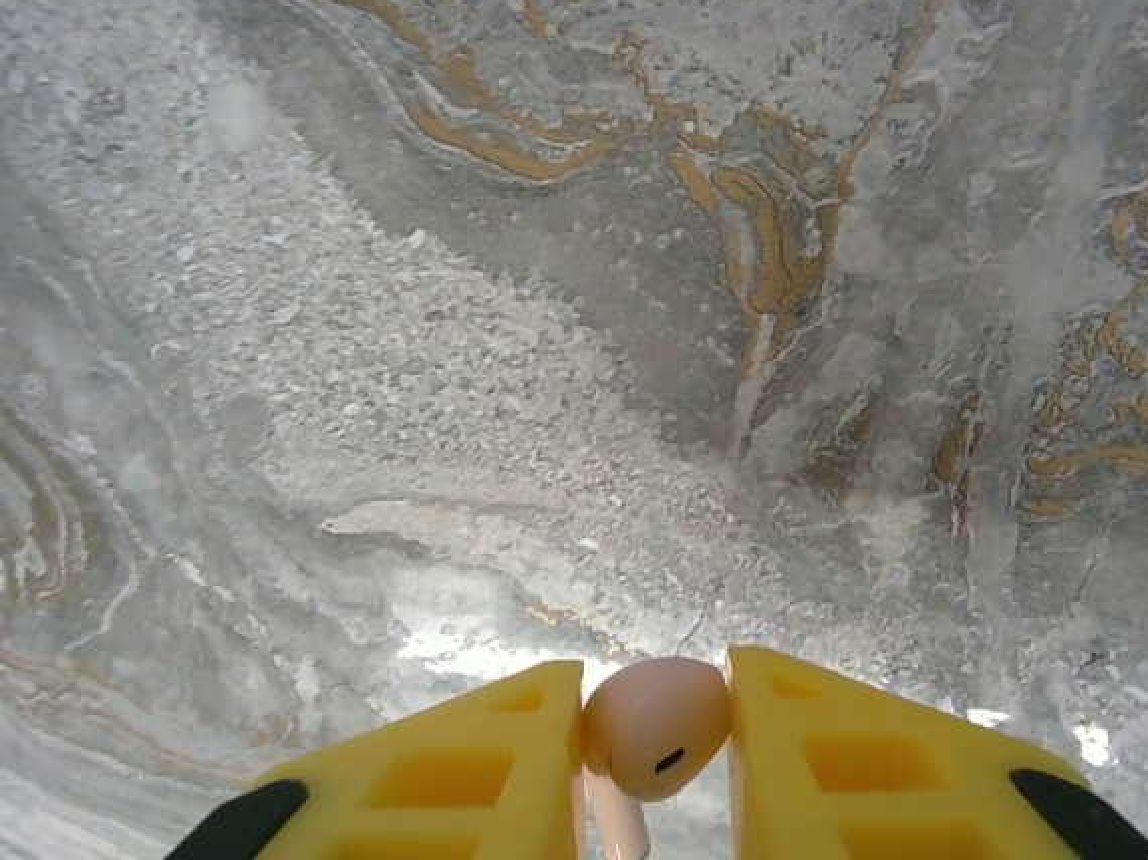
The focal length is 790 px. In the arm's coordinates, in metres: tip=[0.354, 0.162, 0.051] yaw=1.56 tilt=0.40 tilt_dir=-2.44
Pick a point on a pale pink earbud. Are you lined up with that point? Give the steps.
Pale pink earbud: pixel (655, 720)
Going straight down, the gripper lands at: (656, 691)
Error right in the image ≈ 0.003 m
Error up in the image ≈ 0.002 m
Image right, in the arm's axes = (cos(yaw), sin(yaw)) = (cos(1.56), sin(1.56)) = (0.011, 1.000)
Image up, in the arm's axes = (-sin(yaw), cos(yaw)) = (-1.000, 0.011)
Move = error right × image right + error up × image up = 0.003 × (0.011, 1.000) + 0.002 × (-1.000, 0.011) = (-0.002, 0.003) m
Goal = tip + move = (0.354, 0.162) + (-0.002, 0.003) = (0.352, 0.165) m
Distance to move = √((-0.002)² + 0.003²) = 0.004 m
Lined up (within 0.02 m)? 0.004 < 0.02, so yes
